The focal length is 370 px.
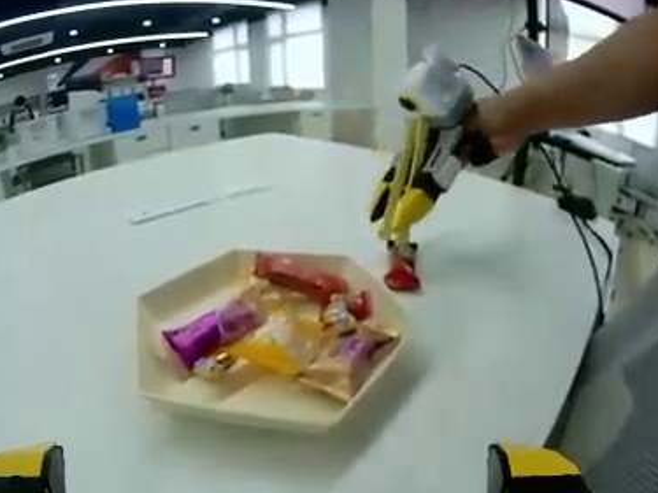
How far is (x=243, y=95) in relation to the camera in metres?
4.540

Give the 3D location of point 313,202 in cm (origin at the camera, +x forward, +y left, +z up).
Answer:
(61.7, 2.5, 7.3)

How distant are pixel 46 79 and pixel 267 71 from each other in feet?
13.167

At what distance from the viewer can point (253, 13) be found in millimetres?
5492

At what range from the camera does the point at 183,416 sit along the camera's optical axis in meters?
0.209

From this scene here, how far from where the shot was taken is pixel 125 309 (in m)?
0.316

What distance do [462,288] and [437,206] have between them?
0.280 m

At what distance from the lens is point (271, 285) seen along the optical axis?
315mm

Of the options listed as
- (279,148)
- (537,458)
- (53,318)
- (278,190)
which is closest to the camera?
(537,458)

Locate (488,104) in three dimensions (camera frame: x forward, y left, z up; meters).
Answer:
(0.378, -0.188, 0.166)

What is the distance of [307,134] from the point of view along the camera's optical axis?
10.735 feet

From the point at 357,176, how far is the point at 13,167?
83.71 inches

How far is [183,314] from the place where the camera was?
30.0cm

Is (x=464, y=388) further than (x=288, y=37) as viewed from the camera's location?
No

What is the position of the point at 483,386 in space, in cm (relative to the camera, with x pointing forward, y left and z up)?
(24.8, -12.0, -10.0)

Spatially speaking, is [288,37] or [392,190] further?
[288,37]

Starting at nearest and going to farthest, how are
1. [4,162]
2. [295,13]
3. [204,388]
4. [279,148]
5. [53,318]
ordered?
[204,388] < [53,318] < [279,148] < [4,162] < [295,13]

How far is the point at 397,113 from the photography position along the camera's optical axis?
13.854 feet

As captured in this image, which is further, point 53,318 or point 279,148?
point 279,148

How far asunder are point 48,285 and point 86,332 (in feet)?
0.465

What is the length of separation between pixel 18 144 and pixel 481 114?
2.464m

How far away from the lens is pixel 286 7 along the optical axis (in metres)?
5.195

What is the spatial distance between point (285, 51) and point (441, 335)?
20.378 ft
